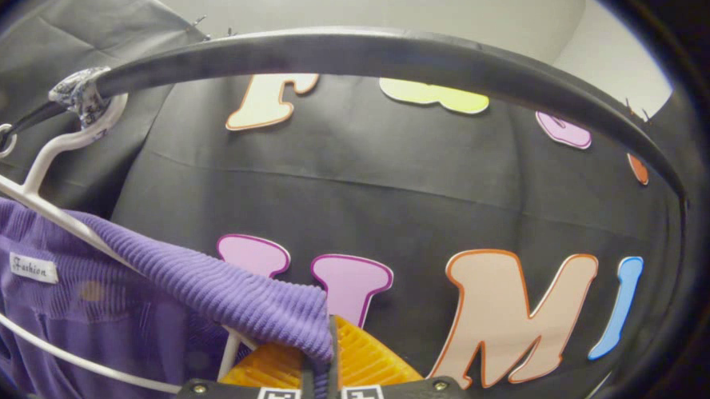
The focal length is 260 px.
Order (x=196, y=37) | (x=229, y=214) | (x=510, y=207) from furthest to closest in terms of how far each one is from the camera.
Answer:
(x=196, y=37) → (x=229, y=214) → (x=510, y=207)

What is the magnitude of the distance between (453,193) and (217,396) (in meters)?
0.405

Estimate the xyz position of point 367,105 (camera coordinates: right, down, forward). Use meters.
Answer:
(0.029, -0.212, 0.479)

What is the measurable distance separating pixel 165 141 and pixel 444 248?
2.078ft

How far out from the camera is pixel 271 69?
0.246 ft

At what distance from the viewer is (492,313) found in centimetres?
30.8

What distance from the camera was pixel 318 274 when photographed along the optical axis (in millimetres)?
373

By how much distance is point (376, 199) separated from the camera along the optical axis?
15.84 inches

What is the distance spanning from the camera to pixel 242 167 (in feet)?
1.483

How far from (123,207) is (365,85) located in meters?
0.639

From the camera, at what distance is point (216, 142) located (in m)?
0.480

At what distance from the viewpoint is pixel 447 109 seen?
0.460m

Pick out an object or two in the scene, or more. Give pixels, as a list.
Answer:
- white plastic hanger [46, 156]

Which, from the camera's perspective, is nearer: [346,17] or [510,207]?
[510,207]

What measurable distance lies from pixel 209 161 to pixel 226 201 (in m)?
0.119

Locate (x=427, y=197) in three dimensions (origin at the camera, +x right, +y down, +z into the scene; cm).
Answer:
(11.5, -0.5, 39.4)

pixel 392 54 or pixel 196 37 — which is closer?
pixel 392 54

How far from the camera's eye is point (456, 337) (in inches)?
12.05
